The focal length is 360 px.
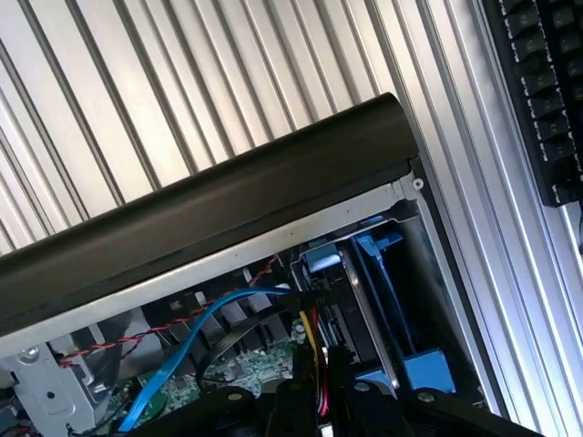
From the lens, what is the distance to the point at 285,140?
6.62 inches

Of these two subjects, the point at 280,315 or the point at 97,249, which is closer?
the point at 97,249

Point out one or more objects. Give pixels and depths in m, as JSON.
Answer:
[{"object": "black keyboard", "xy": [542, 91], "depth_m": 0.287}, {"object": "disk", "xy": [367, 305], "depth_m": 0.195}]

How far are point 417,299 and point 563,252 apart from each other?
8.68 inches

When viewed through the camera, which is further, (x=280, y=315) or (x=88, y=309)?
(x=280, y=315)

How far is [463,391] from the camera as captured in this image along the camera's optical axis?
7.63 inches

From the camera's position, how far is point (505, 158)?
0.33m

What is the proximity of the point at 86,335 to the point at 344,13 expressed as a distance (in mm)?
317

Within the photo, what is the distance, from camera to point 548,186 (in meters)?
0.31

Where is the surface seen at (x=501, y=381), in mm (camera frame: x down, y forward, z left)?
(164, 365, -217)

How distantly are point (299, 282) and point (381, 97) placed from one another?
9.9 cm

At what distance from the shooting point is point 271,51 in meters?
0.32

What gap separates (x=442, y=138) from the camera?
0.33 metres

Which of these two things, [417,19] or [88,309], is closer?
[88,309]

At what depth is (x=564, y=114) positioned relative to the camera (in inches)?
11.30

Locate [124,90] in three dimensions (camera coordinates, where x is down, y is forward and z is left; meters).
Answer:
(-0.123, 0.330, 0.155)

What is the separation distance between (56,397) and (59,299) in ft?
0.46

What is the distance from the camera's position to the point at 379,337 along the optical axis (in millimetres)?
198
